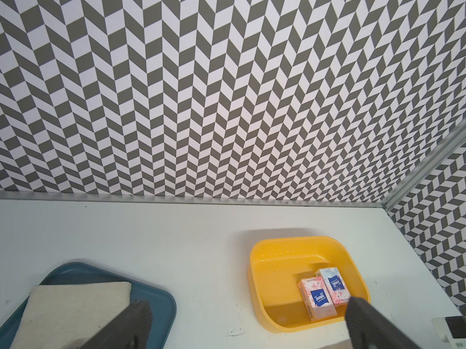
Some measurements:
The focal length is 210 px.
<question>I need to line up with the pink-white plastic-wrapped tissue pack at pixel 312,286. How far sideways?</question>
<answer>Right by 6.5 inches.</answer>
<question>Along the approach vector, what's the offset from the TCP to the pink-white plastic-wrapped tissue pack at pixel 312,286?</question>
<answer>Approx. 9.1 inches.</answer>
